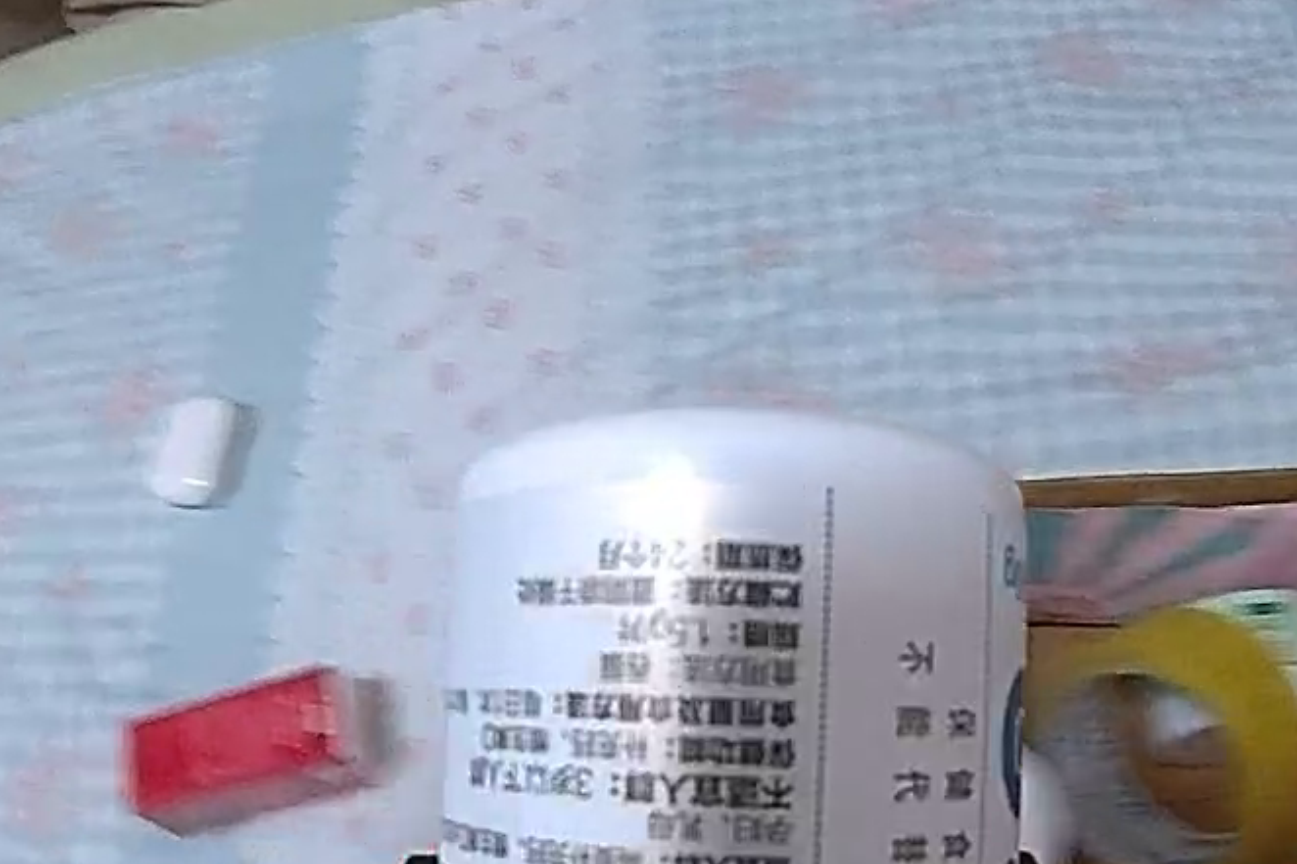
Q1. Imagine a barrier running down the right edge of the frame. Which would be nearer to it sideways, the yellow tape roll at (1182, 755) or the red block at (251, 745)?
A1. the yellow tape roll

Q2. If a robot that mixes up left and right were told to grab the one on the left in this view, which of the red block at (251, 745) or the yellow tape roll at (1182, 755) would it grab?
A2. the yellow tape roll

